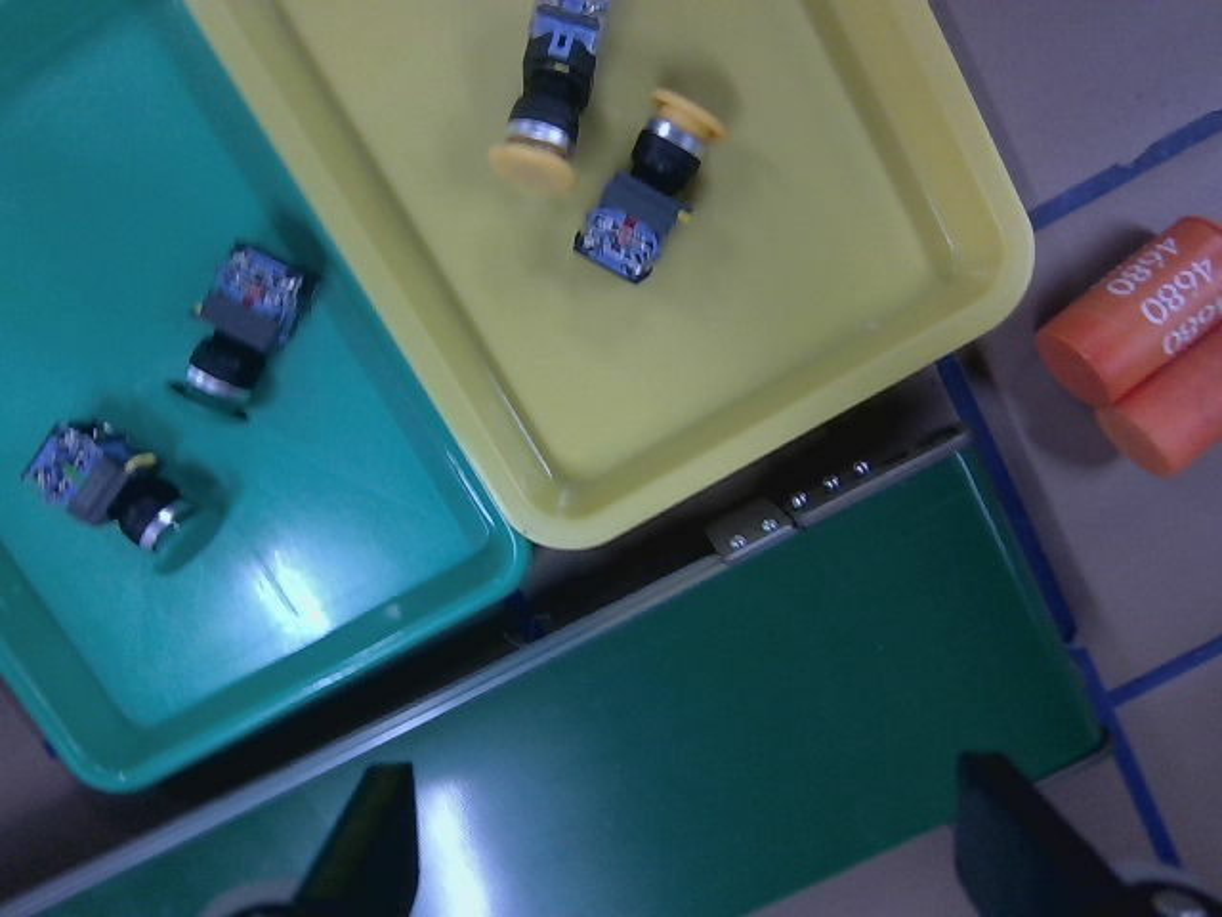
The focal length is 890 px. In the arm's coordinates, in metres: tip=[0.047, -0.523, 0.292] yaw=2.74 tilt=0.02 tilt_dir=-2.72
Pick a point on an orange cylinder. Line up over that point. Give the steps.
Orange cylinder: pixel (1156, 304)
Going straight down, the gripper lands at: (636, 533)
Offset right in the image ≈ 0.231 m
Offset up in the image ≈ 0.098 m
Image right, in the arm's axes = (cos(yaw), sin(yaw)) = (cos(2.74), sin(2.74)) = (-0.920, 0.391)
Image up, in the arm's axes = (-sin(yaw), cos(yaw)) = (-0.391, -0.920)
Move = offset right × image right + offset up × image up = 0.231 × (-0.920, 0.391) + 0.098 × (-0.391, -0.920) = (-0.251, 0.000) m
New position = tip + move = (0.047, -0.523) + (-0.251, 0.000) = (-0.204, -0.523) m
Length of the move = √((-0.251)² + 0.000²) = 0.251 m
Lined up before the move (within 0.02 m)? 0.251 ≥ 0.02, so no
